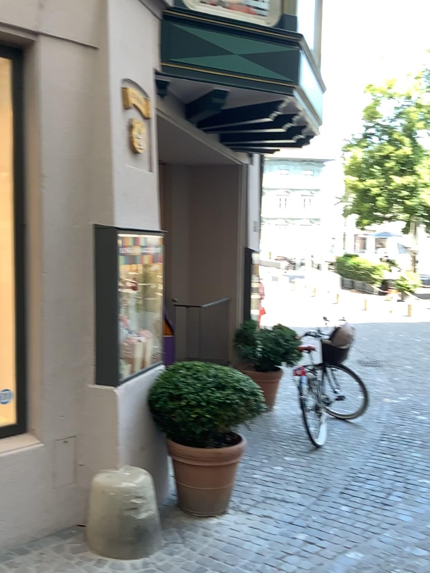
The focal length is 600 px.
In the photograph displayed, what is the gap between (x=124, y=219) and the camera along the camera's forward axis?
148 inches

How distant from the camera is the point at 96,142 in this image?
11.6ft

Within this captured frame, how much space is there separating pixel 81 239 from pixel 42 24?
1195 mm

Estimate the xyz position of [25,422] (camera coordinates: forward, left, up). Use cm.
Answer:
(353, 112, -81)

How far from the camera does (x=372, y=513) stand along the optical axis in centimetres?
412

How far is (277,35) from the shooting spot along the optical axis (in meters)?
4.86

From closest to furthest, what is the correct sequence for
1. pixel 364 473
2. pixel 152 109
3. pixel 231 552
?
1. pixel 231 552
2. pixel 152 109
3. pixel 364 473

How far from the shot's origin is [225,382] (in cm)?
401

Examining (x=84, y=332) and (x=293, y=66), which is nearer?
(x=84, y=332)

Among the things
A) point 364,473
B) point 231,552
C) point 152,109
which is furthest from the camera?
point 364,473

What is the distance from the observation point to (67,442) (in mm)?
3617

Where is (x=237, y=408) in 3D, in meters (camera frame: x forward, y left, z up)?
(3.94, -0.15, -0.80)

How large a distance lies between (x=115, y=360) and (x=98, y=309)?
13.4 inches

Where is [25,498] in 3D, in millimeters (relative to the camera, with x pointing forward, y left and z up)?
(3430, 1093, -1226)

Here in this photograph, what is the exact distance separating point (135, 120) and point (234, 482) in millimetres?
2728

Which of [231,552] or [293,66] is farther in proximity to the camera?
[293,66]

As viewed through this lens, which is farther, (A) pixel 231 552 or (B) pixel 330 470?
(B) pixel 330 470

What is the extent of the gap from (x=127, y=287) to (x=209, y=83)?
5.62ft

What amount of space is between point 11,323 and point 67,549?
1.34m

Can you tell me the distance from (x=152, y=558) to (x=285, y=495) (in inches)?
51.2

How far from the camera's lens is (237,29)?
4.66m

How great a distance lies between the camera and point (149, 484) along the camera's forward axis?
3619mm

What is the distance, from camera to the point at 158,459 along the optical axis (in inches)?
164
